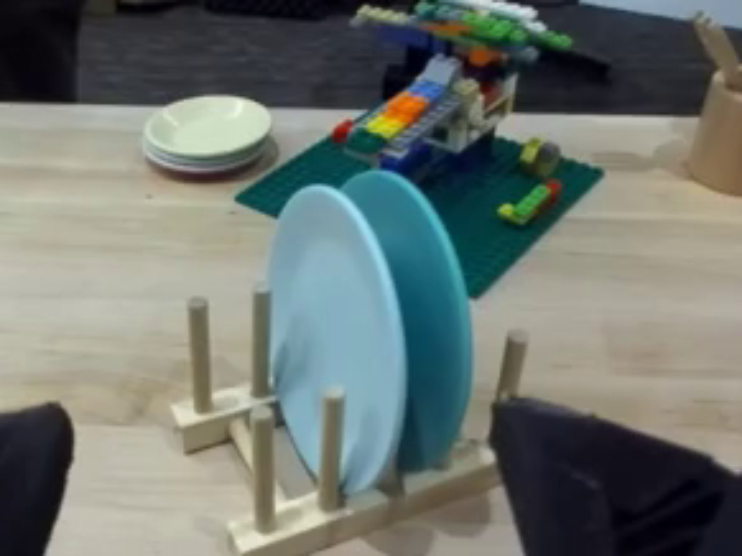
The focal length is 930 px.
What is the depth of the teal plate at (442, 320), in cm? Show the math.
Physical span ~ 10.0 cm
Edge pixels: (389, 172), (448, 451)
Apparent span = sqrt((448 - 389)**2 + (451 - 172)**2) = 285 px
Distance from the camera = focal length * physical span / apparent span = 930 * 10.0 / 285 = 32.6 cm
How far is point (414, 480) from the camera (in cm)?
35.8
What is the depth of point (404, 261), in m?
0.32
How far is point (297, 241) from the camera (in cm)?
36.0
